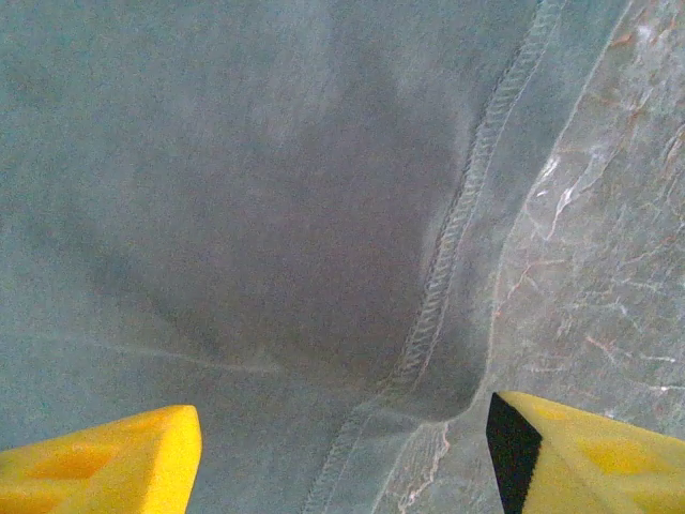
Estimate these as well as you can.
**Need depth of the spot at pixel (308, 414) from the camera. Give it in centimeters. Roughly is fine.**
approximately 12 centimeters

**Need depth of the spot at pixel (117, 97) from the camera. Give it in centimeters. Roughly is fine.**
approximately 9 centimeters

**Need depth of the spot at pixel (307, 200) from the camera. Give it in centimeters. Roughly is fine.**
approximately 10 centimeters

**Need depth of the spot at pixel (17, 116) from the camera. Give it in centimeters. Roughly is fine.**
approximately 9 centimeters

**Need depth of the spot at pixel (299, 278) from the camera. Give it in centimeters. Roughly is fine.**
approximately 11 centimeters

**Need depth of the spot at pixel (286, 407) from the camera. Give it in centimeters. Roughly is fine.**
approximately 12 centimeters

